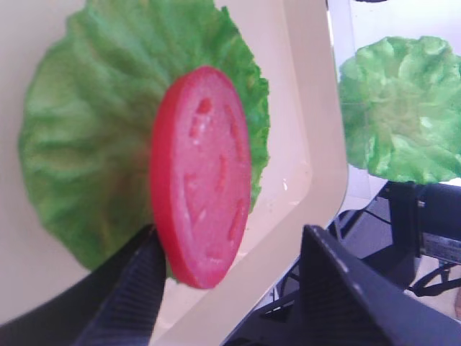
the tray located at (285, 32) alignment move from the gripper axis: right 0.034 meters; up 0.062 meters
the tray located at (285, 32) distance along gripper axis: 0.131 meters
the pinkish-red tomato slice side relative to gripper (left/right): left
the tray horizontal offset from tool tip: right 0.034 meters
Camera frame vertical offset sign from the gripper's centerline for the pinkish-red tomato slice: up
